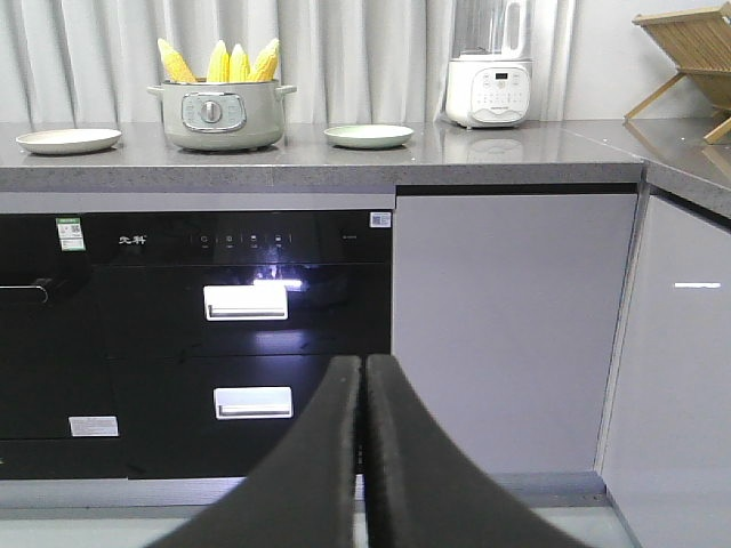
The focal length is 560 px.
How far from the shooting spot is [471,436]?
1276 mm

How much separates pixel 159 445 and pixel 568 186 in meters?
1.023

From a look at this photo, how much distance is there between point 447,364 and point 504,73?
2.381ft

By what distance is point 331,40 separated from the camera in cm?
158.1

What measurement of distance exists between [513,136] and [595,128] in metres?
0.258

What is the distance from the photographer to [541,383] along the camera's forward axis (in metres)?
1.224

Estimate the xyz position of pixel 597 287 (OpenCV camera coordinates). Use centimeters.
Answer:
(46.3, 6.2, 114.1)

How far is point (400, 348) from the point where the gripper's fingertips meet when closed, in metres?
1.084

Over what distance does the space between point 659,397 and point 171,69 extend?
113.1 cm

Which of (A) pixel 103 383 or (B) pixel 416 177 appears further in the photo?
(A) pixel 103 383

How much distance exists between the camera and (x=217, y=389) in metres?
1.221

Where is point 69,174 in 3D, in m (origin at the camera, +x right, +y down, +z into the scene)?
(-0.538, -0.149, 1.038)

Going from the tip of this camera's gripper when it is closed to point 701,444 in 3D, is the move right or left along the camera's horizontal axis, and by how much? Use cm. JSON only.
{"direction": "right", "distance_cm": 52.9}

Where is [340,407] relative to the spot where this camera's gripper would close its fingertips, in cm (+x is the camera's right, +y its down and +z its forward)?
(-0.4, -0.5, -2.7)

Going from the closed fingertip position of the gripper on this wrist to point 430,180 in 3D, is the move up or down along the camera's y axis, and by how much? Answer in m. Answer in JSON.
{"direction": "up", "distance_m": 0.170}

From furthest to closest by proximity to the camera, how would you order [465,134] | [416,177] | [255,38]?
[255,38], [465,134], [416,177]

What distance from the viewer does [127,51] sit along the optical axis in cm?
156.2

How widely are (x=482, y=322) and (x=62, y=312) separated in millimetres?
846

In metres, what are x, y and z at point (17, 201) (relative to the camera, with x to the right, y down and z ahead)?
(-0.646, -0.102, 1.063)

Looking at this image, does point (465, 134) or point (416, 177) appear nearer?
point (416, 177)

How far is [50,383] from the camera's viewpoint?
1.199 m

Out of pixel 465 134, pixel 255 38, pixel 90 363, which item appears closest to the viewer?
pixel 90 363

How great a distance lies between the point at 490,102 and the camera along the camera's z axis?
1.420m

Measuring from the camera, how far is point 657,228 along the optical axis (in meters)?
1.028

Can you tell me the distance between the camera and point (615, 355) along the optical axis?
3.901ft

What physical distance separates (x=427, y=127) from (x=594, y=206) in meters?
0.583
